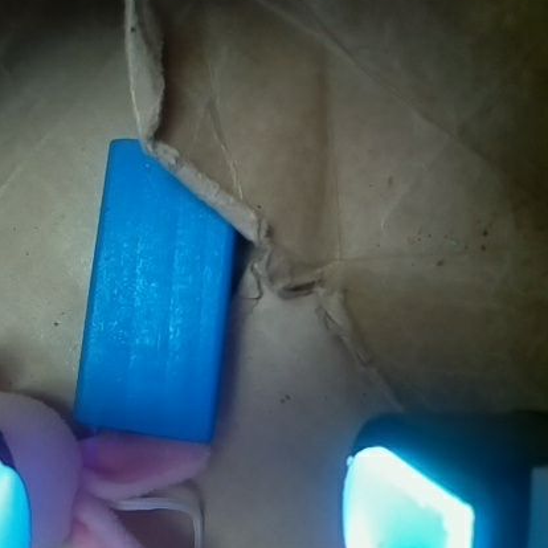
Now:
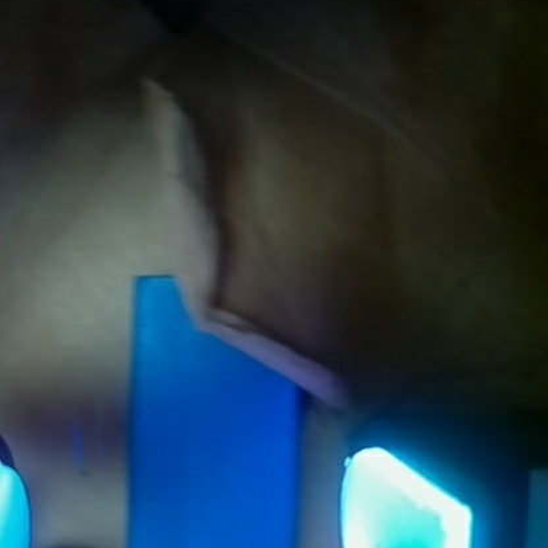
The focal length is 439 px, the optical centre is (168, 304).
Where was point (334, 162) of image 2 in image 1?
[282, 69]
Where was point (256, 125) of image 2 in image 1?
[219, 34]
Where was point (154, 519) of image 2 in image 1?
[103, 339]
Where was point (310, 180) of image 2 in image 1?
[260, 80]
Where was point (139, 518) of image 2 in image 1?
[91, 337]
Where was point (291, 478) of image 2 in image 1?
[220, 312]
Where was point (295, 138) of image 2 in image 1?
[251, 48]
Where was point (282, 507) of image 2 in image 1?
[210, 335]
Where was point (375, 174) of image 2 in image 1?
[316, 83]
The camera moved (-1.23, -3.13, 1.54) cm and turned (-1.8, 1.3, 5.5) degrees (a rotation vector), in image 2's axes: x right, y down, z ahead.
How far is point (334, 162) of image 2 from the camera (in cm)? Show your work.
In image 1: (282, 69)
Lens distortion: too large to triangulate
Depth by eye ≈ 7.8 cm
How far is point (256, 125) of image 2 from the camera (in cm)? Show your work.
In image 1: (219, 34)
Lens distortion: too large to triangulate
Depth by eye ≈ 7.7 cm
